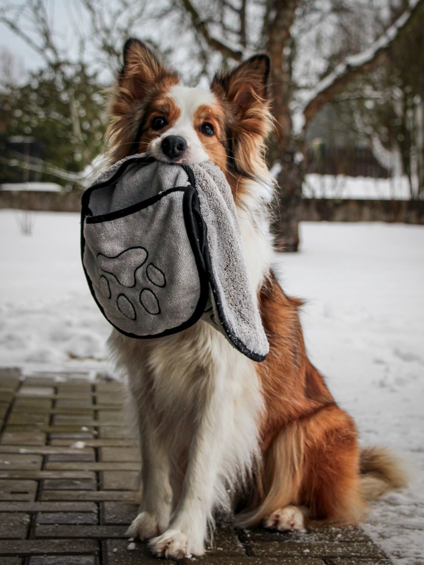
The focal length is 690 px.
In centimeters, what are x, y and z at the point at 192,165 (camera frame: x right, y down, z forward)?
(-7, -42, 247)

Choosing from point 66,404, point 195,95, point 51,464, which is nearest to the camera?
point 195,95

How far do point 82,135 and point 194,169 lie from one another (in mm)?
10373

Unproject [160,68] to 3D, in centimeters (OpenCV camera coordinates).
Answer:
(-23, -93, 299)

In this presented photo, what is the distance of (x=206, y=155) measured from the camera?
2594 mm

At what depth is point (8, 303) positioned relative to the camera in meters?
6.64

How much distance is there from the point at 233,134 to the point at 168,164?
602 millimetres

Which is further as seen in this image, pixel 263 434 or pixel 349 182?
pixel 349 182

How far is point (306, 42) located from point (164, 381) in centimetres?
1346

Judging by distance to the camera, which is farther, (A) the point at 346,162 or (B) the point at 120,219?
(A) the point at 346,162

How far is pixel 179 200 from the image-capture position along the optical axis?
2.29 meters

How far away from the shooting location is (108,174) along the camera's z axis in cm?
247

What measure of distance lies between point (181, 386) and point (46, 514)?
0.83 m

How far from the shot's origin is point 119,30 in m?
11.6

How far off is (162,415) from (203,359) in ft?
1.14

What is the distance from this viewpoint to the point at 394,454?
132 inches

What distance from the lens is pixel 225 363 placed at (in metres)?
2.60

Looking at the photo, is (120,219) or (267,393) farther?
(267,393)

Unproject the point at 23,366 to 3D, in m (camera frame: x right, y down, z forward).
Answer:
(-1.42, 0.63, 5.19)

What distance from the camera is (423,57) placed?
16548mm

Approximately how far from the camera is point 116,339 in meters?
2.79

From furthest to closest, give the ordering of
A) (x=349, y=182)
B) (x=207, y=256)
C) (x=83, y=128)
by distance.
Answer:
(x=349, y=182), (x=83, y=128), (x=207, y=256)

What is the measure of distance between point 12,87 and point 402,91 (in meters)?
9.59
